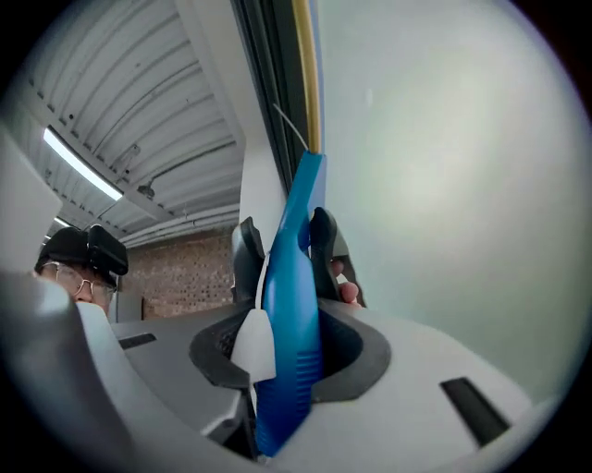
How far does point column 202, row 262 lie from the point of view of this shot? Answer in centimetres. It's about 178.1 cm away.
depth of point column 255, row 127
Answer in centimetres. Around 83.8 cm.
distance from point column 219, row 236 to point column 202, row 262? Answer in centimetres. Estimated: 47.0 cm.
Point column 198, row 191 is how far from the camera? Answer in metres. 1.678 m from the camera.
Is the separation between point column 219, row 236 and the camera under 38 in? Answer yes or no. no
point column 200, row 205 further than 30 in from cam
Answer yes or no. yes
